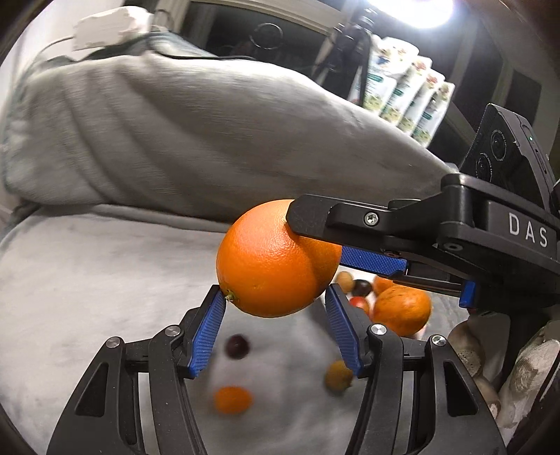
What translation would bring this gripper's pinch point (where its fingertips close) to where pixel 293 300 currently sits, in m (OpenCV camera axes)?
(0.009, -0.002, -0.031)

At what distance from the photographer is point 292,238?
99 millimetres

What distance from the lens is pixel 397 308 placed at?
0.613 ft

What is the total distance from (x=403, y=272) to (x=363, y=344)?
0.082 m

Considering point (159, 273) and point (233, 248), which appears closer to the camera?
point (233, 248)

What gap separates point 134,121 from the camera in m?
0.152

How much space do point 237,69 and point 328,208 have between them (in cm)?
17.0

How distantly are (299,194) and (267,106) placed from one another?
10.9cm

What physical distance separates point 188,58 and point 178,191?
146 millimetres

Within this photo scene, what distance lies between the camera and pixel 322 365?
0.177 meters

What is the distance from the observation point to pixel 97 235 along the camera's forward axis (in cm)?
19.0

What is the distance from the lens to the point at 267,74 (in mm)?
169

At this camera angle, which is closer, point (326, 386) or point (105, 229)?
point (326, 386)

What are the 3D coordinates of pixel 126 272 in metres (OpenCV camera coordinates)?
(-0.152, 0.041, 0.178)

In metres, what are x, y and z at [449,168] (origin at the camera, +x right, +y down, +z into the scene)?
(0.342, -0.126, 0.308)

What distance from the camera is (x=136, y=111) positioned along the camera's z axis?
147mm

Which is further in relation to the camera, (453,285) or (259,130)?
(259,130)

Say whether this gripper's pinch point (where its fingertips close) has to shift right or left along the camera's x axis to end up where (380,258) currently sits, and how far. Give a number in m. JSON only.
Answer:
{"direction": "right", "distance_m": 0.070}

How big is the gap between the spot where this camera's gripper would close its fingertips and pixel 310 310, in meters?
0.113

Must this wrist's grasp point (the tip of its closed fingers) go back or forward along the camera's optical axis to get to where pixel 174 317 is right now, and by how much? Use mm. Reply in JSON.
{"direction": "forward", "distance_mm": 38}

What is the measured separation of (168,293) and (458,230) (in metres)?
0.215

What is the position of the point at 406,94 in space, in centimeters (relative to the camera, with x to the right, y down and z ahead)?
(29.9, -31.4, 34.8)

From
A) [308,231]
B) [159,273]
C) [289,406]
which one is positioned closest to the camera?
[308,231]

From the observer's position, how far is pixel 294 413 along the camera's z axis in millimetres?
134

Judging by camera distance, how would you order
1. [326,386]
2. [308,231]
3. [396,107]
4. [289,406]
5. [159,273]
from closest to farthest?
[308,231] < [289,406] < [326,386] < [159,273] < [396,107]

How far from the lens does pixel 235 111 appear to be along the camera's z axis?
0.558ft
